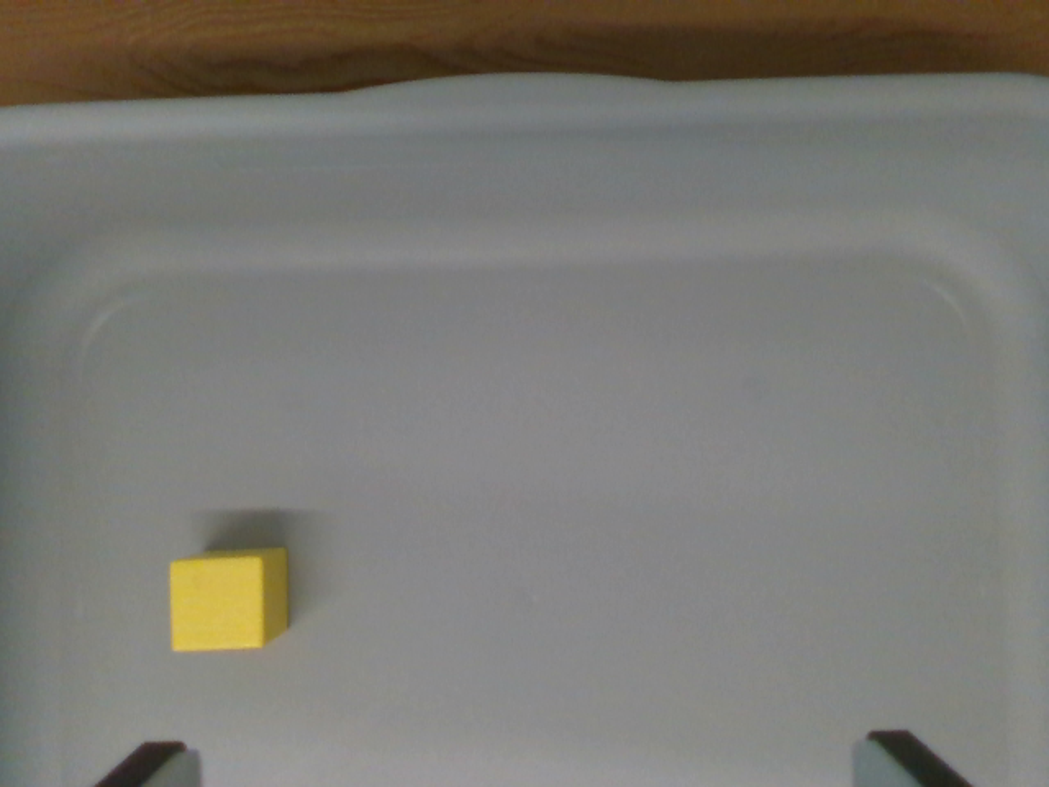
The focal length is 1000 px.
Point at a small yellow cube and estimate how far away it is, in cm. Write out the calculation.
Position in the image: (228, 600)
Opposite edges: (171, 601), (288, 598)
Span in the image = sqrt((288 - 171)^2 + (601 - 598)^2) = 117 px
Real span ≈ 5.7 cm
Depth = focal length * real span / span in the image = 1000 * 5.7 / 117 = 48.7 cm
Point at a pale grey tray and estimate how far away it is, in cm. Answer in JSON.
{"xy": [541, 181], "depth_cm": 50.6}
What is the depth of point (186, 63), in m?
0.539
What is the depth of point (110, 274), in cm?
53.2
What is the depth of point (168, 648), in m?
0.523
